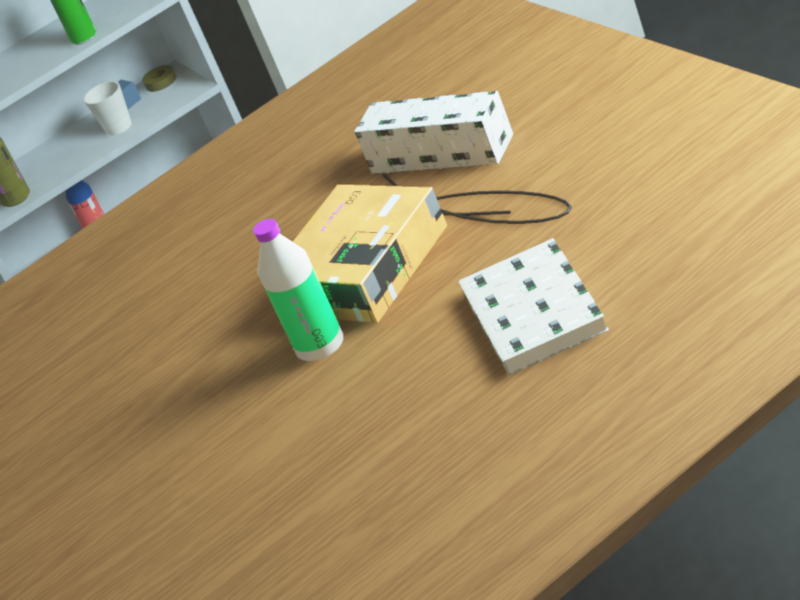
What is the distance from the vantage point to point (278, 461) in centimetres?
234.6

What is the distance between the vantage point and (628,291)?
237.7cm

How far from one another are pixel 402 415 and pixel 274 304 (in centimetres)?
23.5

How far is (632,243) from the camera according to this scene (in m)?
2.45

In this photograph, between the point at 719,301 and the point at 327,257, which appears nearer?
the point at 719,301

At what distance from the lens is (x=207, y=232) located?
2820 mm

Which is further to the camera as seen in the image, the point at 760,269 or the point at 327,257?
the point at 327,257

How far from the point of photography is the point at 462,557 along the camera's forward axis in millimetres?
2108

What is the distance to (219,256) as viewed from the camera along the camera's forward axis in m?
2.76

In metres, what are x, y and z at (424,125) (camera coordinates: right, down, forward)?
(0.034, -0.242, 2.701)

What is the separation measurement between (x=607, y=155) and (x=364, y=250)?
0.37 meters

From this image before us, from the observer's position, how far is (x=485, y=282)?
2.45 meters

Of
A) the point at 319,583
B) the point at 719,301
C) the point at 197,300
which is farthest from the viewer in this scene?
the point at 197,300

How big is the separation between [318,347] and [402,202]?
244 millimetres

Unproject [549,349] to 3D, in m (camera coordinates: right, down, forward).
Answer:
(0.178, 0.059, 2.326)

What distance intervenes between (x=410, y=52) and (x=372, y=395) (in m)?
0.83

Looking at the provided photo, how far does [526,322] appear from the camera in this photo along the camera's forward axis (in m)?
2.36
